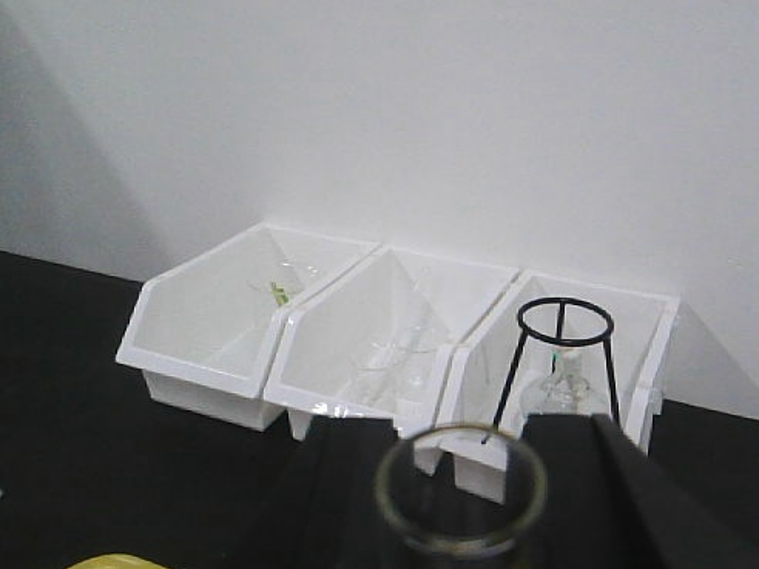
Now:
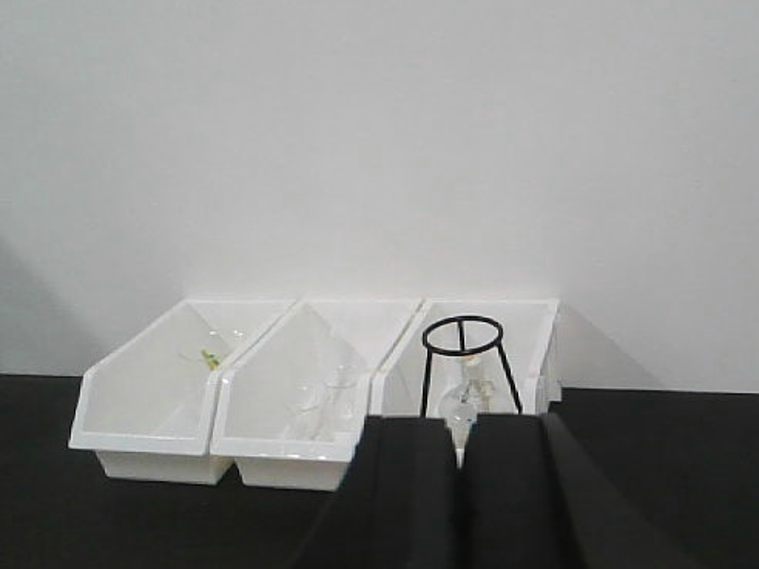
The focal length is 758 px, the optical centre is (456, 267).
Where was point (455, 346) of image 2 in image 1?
[552, 331]
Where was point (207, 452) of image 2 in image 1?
[259, 396]
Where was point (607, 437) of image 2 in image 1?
[711, 469]
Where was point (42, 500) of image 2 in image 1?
[80, 411]
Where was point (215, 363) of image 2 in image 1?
[283, 298]
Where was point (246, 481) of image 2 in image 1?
[295, 435]
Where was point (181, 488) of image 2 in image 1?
[225, 428]
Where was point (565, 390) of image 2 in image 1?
[666, 403]
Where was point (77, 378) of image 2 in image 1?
[139, 287]
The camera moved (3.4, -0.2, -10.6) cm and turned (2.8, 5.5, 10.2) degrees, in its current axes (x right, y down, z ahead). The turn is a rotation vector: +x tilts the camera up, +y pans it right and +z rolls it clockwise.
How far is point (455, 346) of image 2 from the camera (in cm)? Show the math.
Match in image 1: (552, 331)
Lens distortion: small
Without the rotation = (552, 331) rotated by (-2.8, -5.5, -10.2) degrees = (492, 356)
Shift in x = 492 - 455 = 37 px
Pixels from centre = 492 - 456 = 36 px
Depth = (focal length * move right - pixels from centre * move ahead) / shift = (758 * 3.4 - 36 * (-10.6)) / 37 = (2577.2 - (-381.6)) / 37 = 2958.8 / 37 = 80.0 cm
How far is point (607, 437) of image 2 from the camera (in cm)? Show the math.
Match in image 1: (711, 469)
Lens distortion: small
Without the rotation = (711, 469) rotated by (-2.8, -5.5, -10.2) degrees = (669, 461)
Shift in x = 669 - 607 = 62 px
Pixels from centre = 669 - 456 = 213 px
Depth = (focal length * move right - pixels from centre * move ahead) / shift = (758 * 3.4 - 213 * (-10.6)) / 62 = (2577.2 - (-2257.8)) / 62 = 4835 / 62 = 78.0 cm
